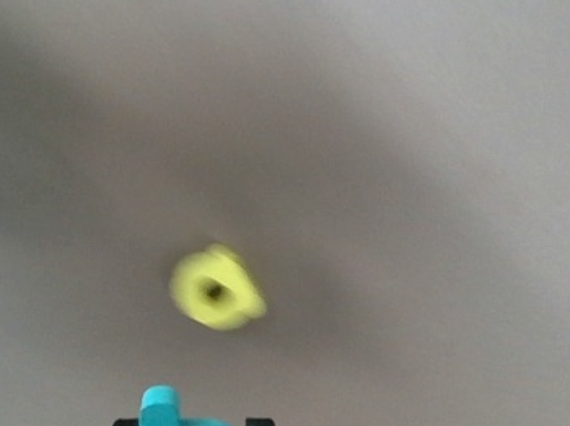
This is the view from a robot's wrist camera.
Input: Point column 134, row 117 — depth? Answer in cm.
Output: 20.1 centimeters
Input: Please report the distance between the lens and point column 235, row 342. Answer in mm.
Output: 233 millimeters
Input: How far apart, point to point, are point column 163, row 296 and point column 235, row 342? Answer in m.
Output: 0.032 meters
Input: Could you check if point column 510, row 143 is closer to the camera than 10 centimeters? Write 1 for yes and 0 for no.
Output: 0
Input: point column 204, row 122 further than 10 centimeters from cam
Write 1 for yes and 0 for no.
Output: 1
